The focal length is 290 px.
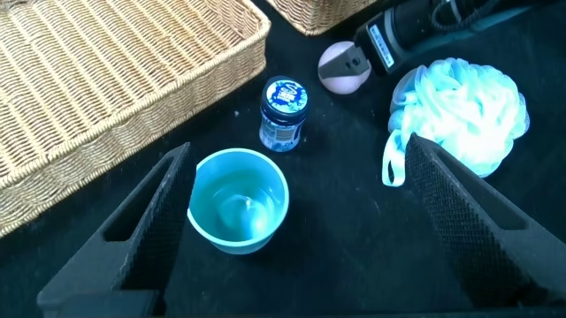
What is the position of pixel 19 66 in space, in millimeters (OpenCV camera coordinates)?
(-319, -113, 350)

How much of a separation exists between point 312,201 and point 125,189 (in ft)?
0.671

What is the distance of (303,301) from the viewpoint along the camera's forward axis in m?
0.274

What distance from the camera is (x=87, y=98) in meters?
0.341

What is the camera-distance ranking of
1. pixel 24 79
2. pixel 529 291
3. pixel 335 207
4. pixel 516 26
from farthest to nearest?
pixel 516 26
pixel 24 79
pixel 335 207
pixel 529 291

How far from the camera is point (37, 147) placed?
1.015 ft

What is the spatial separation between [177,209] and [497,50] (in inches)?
21.68

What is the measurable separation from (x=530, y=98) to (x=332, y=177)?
0.332 meters

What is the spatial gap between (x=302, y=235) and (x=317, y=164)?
3.35 inches

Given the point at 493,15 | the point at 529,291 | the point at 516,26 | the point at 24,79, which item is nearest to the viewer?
the point at 529,291

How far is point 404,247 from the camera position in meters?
0.304

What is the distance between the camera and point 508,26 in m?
0.474

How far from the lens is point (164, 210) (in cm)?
8.8

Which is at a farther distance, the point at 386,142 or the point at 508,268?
the point at 386,142

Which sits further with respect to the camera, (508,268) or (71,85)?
(71,85)

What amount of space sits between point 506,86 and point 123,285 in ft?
1.194

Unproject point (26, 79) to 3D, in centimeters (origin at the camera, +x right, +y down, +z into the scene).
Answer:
(-30.4, -9.6, 34.4)

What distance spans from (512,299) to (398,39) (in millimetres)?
259

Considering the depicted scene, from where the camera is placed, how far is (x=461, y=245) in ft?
0.285

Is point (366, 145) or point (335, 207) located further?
point (366, 145)

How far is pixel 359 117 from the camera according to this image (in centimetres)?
37.2

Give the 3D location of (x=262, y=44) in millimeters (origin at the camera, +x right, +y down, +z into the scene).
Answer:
(-18, -137, 345)

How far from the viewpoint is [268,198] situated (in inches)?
11.43
